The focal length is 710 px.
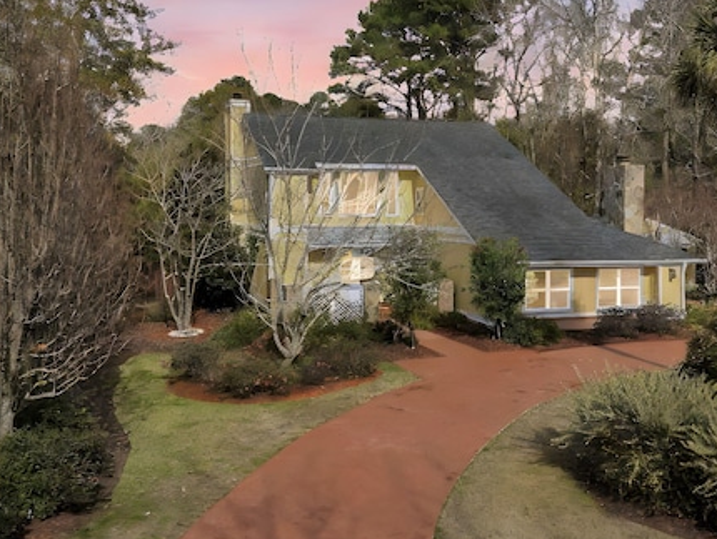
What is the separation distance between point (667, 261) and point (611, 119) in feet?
71.8

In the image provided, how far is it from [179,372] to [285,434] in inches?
218

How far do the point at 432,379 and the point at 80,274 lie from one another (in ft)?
27.5

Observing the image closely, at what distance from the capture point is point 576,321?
2235 centimetres

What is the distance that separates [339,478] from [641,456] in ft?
13.2

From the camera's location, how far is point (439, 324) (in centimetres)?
2273

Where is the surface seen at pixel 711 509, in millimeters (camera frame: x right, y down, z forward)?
(3931, 2677, 7650)

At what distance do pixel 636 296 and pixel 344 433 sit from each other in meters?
14.8

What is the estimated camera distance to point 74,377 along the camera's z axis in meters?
10.7

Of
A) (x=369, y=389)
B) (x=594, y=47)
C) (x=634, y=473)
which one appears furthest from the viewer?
(x=594, y=47)

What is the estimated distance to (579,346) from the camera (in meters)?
19.8

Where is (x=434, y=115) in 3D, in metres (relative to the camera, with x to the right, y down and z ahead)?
(5.09, -10.20, 47.65)

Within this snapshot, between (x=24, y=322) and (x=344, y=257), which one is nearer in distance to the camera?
(x=24, y=322)

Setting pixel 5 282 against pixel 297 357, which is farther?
pixel 297 357

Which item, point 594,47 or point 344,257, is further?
point 594,47

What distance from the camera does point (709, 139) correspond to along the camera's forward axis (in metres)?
39.2

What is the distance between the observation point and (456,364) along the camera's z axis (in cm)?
1752

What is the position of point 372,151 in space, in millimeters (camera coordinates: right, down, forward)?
(531, -4234, 25751)

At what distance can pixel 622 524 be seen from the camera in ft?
26.3

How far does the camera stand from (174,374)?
55.4 ft

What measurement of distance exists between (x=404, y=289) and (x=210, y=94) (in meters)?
26.8

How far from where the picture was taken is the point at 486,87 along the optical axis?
46451 millimetres

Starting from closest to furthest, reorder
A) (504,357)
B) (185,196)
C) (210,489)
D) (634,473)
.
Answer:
(634,473), (210,489), (504,357), (185,196)
